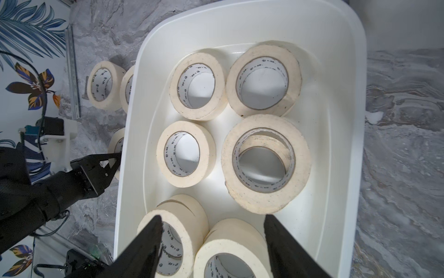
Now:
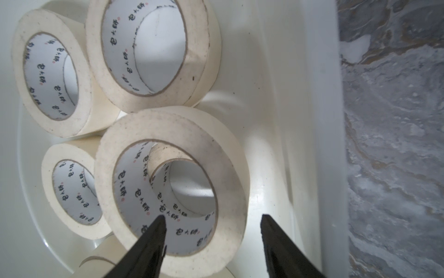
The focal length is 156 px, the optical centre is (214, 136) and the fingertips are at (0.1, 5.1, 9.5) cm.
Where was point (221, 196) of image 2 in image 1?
[299, 160]
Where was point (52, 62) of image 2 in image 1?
[190, 76]
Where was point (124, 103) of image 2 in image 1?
[239, 109]
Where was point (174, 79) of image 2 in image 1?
[274, 105]
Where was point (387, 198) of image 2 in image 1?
[386, 208]
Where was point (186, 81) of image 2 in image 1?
[281, 108]
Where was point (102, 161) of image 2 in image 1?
[233, 133]
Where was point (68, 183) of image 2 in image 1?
[170, 148]
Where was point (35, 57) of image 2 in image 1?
[186, 72]
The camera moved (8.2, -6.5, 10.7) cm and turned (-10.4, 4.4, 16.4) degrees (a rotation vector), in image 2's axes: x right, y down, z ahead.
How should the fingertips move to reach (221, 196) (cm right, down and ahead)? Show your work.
In image 1: (299, 160)
Lens distortion: small
With the camera's turn undone = (299, 160) rotated by (10.4, -4.4, -16.4) degrees = (284, 109)
Parallax in y = 109 - 196 = -87 px
Pixels from centre = 109 - 136 = -27 px
Depth = (focal length × move down - pixels from centre × move ahead) / parallax = (156 × (-6.5) - (-27) × 10.7) / (-87) = (-1014 - (-288.9)) / (-87) = -725.1 / (-87) = 8.3 cm
Right of the camera ≈ 0.4 cm
Down from the camera ≈ 3.0 cm
Offset = (right, down, depth) - fingertips = (0.4, 3.0, 8.3) - (0.1, 5.1, 9.5) = (0.3, -2.1, -1.2) cm
If I closed now, would that point be between the fingertips? no
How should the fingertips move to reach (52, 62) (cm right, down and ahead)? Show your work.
In image 1: (190, 76)
Lens distortion: small
With the camera's turn undone = (190, 76) rotated by (10.4, -4.4, -16.4) degrees = (153, 52)
Parallax in x = 153 - 52 = 101 px
Pixels from centre = 153 - 214 = -61 px
Depth = (focal length × move right - pixels from centre × move ahead) / parallax = (156 × 8.2 - (-61) × 10.7) / 101 = (1279.2 - (-652.7)) / 101 = 1931.9 / 101 = 19.1 cm
Right of the camera ≈ -20.0 cm
Down from the camera ≈ -8.4 cm
Offset = (right, down, depth) - fingertips = (-20.0, -8.4, 19.1) - (0.1, 5.1, 9.5) = (-20.1, -13.5, 9.6) cm
If I closed now, would that point be between the fingertips? no
